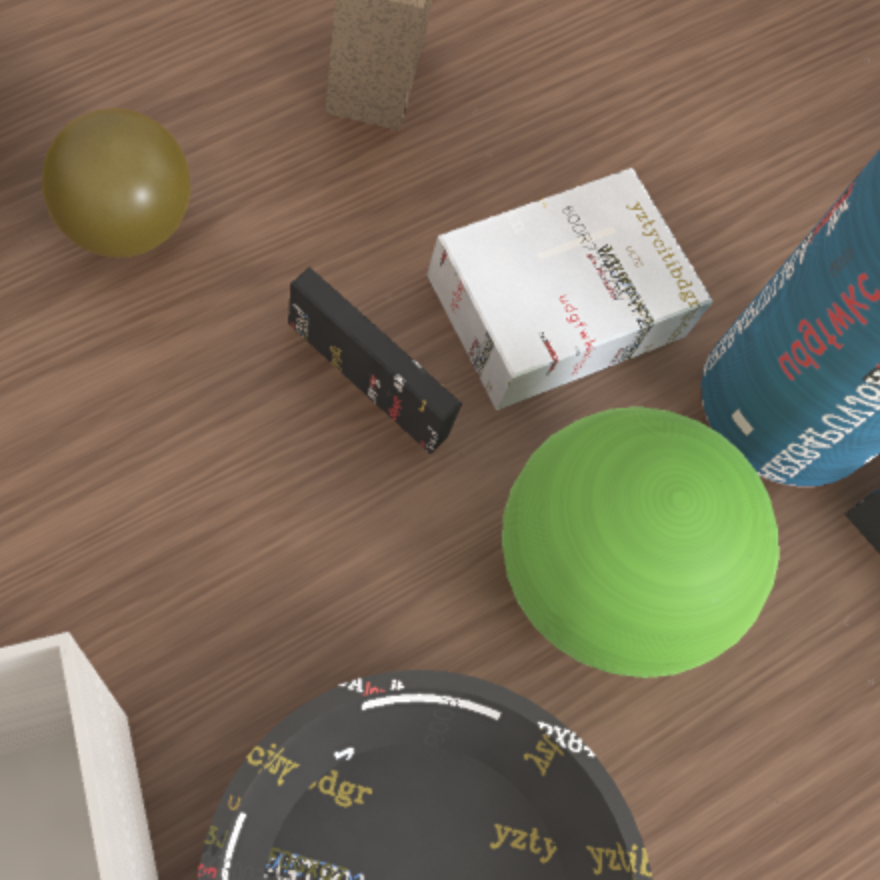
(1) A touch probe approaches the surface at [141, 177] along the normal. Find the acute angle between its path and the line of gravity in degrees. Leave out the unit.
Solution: 36
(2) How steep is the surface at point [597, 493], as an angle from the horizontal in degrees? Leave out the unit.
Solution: 34
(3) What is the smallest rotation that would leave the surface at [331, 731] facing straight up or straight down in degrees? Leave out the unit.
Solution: 63
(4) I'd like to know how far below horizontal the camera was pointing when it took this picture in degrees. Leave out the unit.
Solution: 68
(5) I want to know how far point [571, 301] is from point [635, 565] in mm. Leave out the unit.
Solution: 93
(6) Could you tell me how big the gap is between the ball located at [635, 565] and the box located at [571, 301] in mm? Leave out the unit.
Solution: 22
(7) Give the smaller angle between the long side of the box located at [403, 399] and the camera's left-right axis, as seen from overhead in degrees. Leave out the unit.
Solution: 42
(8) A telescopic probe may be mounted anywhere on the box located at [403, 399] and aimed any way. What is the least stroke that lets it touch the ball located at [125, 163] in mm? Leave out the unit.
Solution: 39
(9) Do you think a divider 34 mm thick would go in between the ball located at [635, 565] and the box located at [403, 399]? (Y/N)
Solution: N
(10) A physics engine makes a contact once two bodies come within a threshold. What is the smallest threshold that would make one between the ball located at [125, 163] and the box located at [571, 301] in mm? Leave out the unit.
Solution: 72
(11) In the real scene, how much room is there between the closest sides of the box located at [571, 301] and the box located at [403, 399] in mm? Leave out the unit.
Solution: 17
